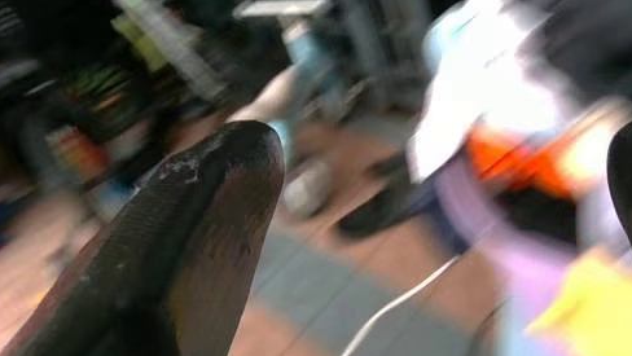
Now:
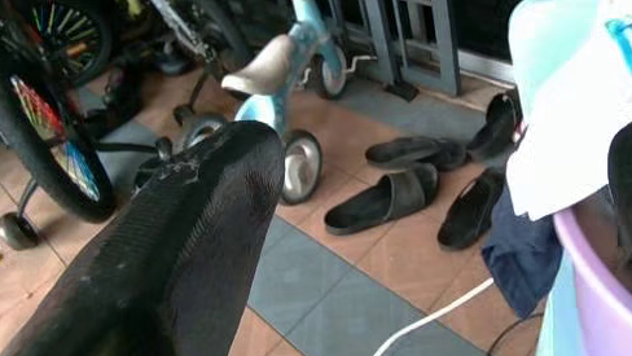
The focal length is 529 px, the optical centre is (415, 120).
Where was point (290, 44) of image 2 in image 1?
[293, 76]
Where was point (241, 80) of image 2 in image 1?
[251, 111]
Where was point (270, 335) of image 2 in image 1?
[286, 336]
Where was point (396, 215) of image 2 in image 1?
[395, 221]
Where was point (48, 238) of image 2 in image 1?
hidden
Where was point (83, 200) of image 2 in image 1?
hidden
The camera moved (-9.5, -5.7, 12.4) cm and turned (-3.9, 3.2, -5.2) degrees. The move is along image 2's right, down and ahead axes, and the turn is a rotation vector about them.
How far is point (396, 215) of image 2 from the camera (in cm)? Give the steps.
Same point in image 1: (395, 221)
Lens distortion: small
Without the rotation = (395, 221) rotated by (3.9, -3.2, 5.2) degrees = (358, 181)
Shift in x = 358 - 396 = -38 px
Pixels from centre = 358 - 415 = -57 px
Depth = (focal length × move right - pixels from centre × move ahead) / shift = (529 × (-9.5) - (-57) × 12.4) / (-38) = (-5025.5 - (-706.8)) / (-38) = -4318.7 / (-38) = 113.6 cm
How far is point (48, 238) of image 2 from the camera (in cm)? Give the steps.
Same point in image 1: hidden, so can't triangulate
Depth by eye ≈ 125.7 cm
